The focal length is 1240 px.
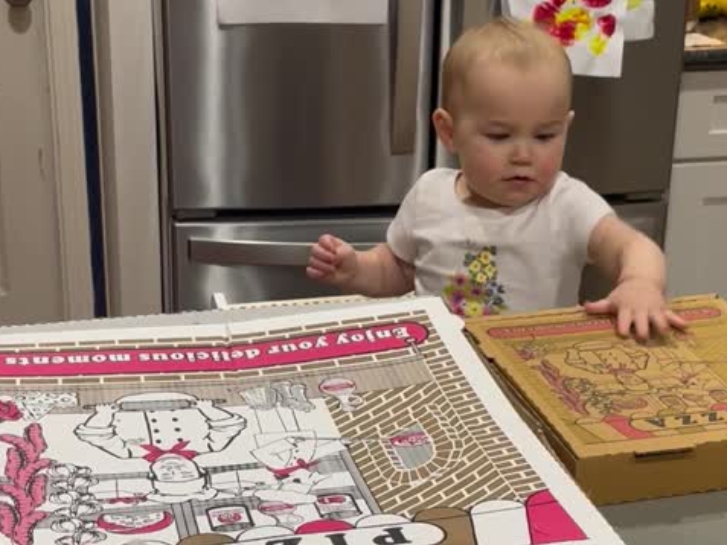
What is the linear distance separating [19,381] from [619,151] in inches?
68.9

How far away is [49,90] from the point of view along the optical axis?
2909 mm

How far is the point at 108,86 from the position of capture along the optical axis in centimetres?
235

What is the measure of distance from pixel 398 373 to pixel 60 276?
235 centimetres

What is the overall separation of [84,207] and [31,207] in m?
0.16

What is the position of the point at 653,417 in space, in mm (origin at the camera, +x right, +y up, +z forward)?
(190, -95, 810)

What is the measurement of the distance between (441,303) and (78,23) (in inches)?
83.0

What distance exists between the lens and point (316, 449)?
74 cm

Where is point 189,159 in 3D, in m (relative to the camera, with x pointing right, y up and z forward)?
(-0.32, 0.21, 2.25)

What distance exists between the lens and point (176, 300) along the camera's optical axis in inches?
93.9

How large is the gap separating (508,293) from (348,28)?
0.97 meters

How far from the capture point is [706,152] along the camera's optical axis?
97.3 inches

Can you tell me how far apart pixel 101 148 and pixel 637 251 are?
65.8 inches

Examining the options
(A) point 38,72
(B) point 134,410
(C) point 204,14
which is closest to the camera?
(B) point 134,410

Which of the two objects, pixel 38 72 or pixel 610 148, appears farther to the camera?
pixel 38 72

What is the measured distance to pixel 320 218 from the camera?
235cm

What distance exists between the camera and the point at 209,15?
85.2 inches

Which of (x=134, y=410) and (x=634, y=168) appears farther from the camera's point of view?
(x=634, y=168)

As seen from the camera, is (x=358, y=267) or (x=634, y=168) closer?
(x=358, y=267)

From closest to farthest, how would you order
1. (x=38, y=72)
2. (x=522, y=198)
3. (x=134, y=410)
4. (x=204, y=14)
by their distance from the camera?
1. (x=134, y=410)
2. (x=522, y=198)
3. (x=204, y=14)
4. (x=38, y=72)

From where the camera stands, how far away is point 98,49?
2.52 m

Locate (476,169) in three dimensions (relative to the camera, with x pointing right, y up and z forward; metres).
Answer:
(0.12, 0.11, 1.35)

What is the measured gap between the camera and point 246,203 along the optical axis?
7.52 feet
